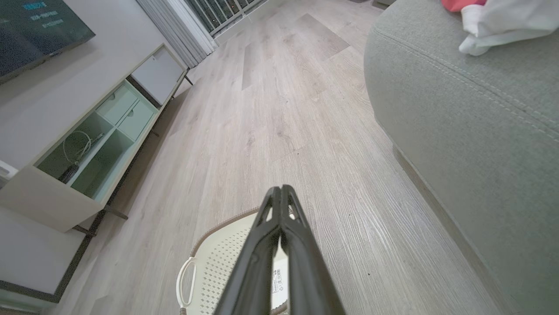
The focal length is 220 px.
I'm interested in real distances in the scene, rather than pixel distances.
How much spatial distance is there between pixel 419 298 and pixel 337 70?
98.4 centimetres

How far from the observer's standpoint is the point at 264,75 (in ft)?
5.241

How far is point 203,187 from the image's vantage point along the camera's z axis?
1.035 m

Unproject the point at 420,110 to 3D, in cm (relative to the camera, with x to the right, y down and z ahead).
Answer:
(18.6, -6.3, 28.3)

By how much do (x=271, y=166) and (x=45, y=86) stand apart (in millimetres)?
1523

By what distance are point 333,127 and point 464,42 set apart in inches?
24.26

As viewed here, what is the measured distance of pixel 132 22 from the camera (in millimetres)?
2497

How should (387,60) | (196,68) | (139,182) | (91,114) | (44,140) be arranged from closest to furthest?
(387,60) < (44,140) < (91,114) < (139,182) < (196,68)

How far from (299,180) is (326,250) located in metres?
0.258

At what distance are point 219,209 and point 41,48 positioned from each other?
158.6 cm

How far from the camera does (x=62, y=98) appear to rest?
4.377ft

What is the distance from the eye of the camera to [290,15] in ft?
8.156

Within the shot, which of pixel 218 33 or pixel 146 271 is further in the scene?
pixel 218 33

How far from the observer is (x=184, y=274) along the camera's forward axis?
505 mm

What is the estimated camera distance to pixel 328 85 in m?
1.038

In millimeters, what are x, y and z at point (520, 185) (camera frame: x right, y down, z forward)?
(200, 22, 173)

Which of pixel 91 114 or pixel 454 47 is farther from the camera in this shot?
pixel 91 114

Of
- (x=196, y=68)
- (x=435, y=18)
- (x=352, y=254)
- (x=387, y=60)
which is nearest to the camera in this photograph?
(x=435, y=18)

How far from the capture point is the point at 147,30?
272.0 centimetres

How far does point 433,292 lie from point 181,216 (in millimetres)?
933

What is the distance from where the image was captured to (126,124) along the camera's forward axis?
148.3 centimetres

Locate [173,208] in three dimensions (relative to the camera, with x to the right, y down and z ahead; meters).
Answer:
(-0.508, 0.245, 1.054)
